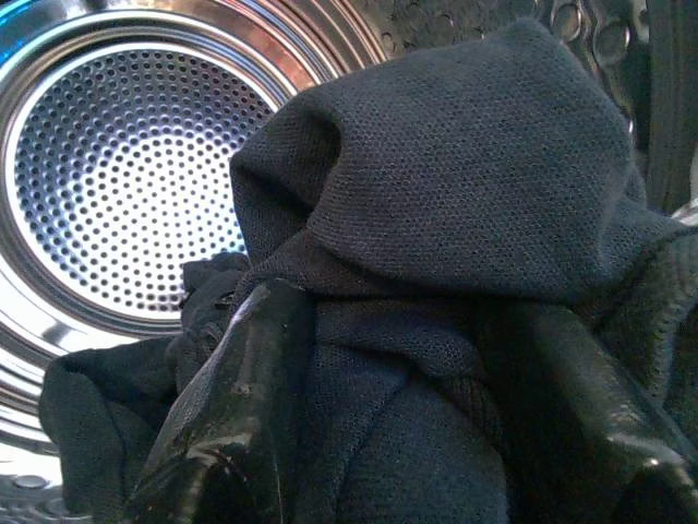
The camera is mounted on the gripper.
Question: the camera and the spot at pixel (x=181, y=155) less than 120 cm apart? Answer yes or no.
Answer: yes

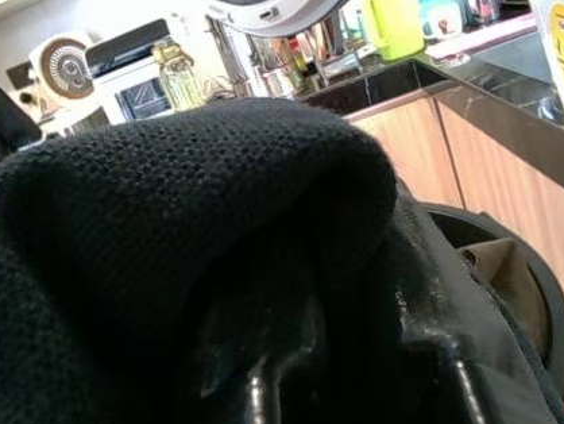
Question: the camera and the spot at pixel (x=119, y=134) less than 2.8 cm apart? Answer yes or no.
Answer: no

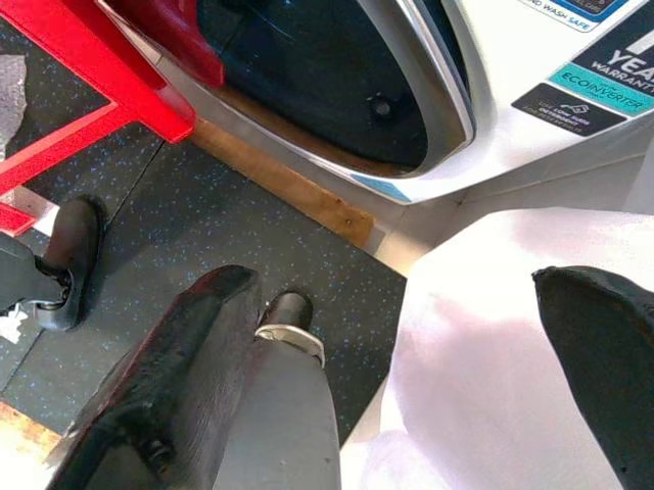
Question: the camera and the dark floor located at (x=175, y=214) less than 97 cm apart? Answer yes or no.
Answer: yes

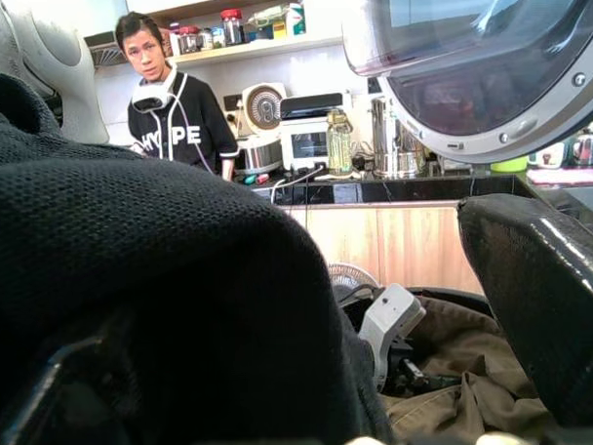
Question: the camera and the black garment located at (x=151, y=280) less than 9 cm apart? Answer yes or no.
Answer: yes

